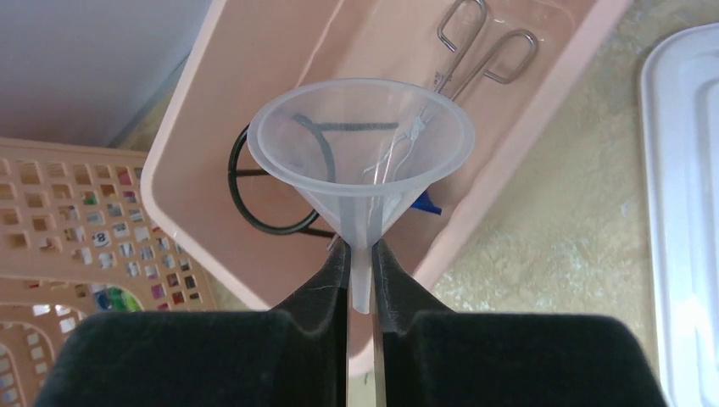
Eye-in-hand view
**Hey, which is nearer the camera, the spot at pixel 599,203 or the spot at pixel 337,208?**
spot at pixel 337,208

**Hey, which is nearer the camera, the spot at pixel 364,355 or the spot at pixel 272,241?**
spot at pixel 364,355

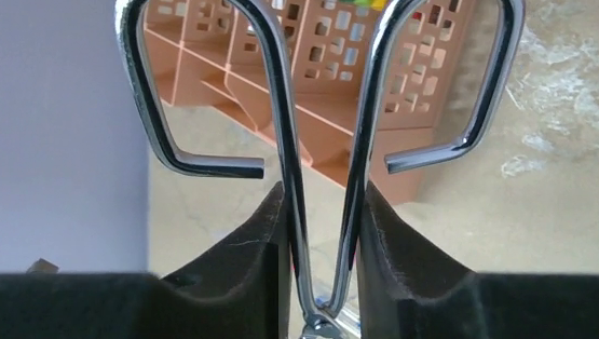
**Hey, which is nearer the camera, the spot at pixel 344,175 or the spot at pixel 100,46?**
spot at pixel 344,175

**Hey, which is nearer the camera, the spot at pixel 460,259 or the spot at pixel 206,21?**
spot at pixel 460,259

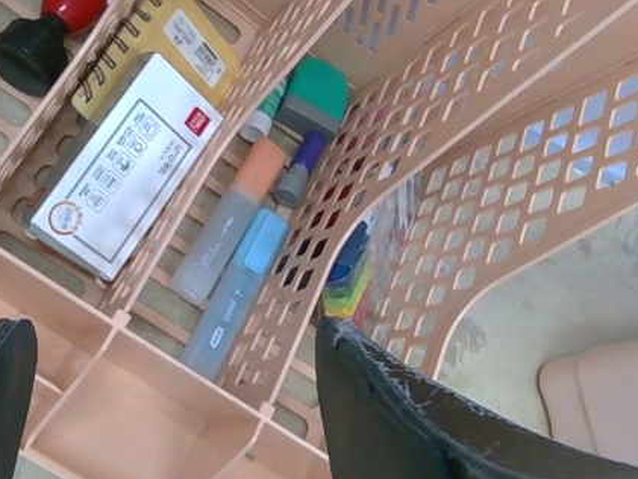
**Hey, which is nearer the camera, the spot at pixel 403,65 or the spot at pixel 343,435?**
spot at pixel 343,435

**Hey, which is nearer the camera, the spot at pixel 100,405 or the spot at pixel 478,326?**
spot at pixel 100,405

